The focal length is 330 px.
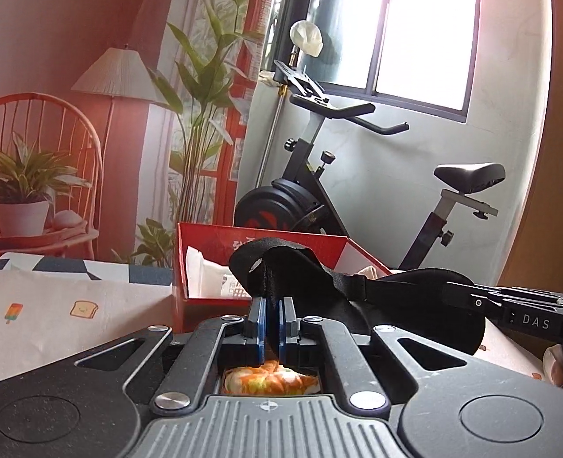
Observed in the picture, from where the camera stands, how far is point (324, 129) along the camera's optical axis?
1.358 metres

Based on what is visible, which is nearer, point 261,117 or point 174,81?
point 174,81

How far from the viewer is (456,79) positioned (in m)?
1.060

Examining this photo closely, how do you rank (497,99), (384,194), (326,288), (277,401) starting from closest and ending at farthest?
(277,401), (326,288), (497,99), (384,194)

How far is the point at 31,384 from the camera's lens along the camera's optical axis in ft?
0.173

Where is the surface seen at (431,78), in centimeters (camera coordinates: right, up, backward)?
(60.6, 59.9, -113.7)

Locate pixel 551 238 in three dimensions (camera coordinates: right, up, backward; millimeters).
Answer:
(531, -19, -492)

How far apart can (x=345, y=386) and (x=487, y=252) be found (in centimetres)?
118.7

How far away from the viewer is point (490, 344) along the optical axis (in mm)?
490

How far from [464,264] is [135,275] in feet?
3.474

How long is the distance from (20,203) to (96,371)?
27.07 inches

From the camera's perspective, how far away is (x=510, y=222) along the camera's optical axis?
803 millimetres

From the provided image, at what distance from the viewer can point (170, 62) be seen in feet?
2.285

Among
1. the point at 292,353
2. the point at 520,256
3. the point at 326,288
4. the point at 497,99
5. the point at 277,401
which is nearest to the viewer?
the point at 277,401

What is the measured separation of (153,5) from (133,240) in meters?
0.586

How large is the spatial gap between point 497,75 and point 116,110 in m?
1.196

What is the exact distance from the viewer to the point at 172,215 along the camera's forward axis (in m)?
0.865

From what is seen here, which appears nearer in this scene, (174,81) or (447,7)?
(174,81)

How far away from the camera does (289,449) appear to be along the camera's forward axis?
0.155 feet

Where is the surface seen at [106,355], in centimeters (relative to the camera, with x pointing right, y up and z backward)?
(-4.6, -3.4, -7.5)

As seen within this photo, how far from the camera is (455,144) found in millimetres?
1038

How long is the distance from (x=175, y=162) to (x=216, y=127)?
157 millimetres
